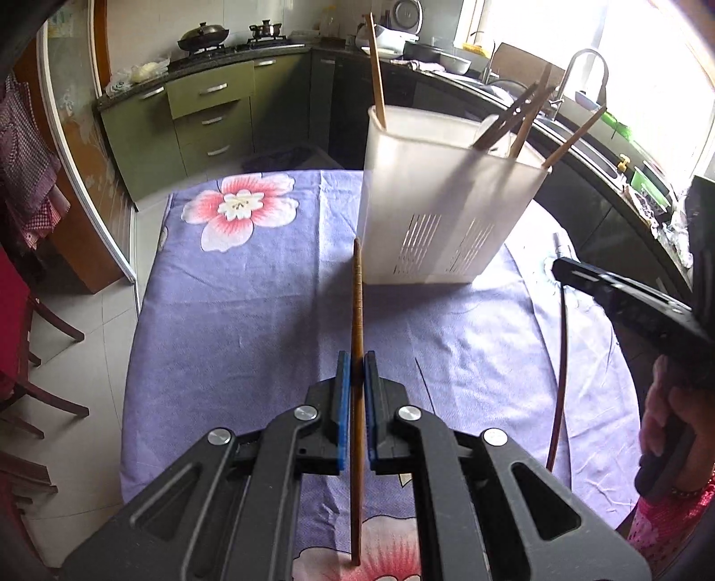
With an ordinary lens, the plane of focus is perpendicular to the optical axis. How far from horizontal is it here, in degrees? 35°.
